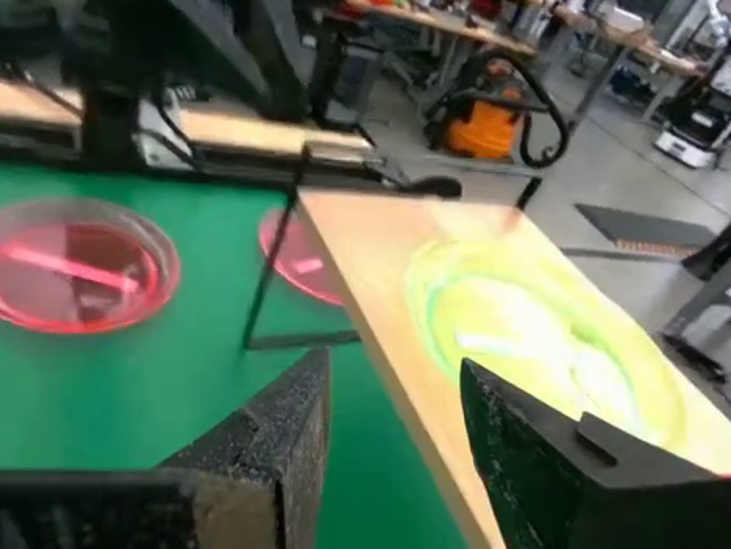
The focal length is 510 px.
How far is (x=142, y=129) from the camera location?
48.2 centimetres

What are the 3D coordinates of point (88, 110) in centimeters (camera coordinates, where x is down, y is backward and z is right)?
(-15.1, -45.2, -25.6)

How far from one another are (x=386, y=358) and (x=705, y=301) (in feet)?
8.444

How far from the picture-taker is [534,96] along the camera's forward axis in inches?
117.73

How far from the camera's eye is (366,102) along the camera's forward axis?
2907 millimetres

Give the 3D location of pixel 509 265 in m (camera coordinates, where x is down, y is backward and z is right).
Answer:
(-0.006, -0.328, 0.091)

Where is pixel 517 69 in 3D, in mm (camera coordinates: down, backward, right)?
(-1150, -2888, 850)

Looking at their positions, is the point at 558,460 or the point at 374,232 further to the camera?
the point at 374,232

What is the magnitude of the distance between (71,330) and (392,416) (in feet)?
0.778

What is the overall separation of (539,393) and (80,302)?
0.309m

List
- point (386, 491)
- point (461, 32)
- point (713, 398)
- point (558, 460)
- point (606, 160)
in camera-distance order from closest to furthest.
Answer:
1. point (558, 460)
2. point (386, 491)
3. point (713, 398)
4. point (461, 32)
5. point (606, 160)

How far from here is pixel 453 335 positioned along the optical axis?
249mm

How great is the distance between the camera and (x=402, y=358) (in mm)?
224

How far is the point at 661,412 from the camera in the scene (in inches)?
10.34

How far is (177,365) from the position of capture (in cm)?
34.7

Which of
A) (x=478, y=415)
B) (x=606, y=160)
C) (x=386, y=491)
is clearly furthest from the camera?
(x=606, y=160)

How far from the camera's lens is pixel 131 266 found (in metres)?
0.395

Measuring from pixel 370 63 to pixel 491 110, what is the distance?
2.369 ft

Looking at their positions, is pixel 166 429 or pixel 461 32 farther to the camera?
pixel 461 32

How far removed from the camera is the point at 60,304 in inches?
13.55

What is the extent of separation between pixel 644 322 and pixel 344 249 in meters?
2.445

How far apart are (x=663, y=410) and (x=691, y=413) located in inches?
0.78

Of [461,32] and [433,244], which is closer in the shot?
[433,244]
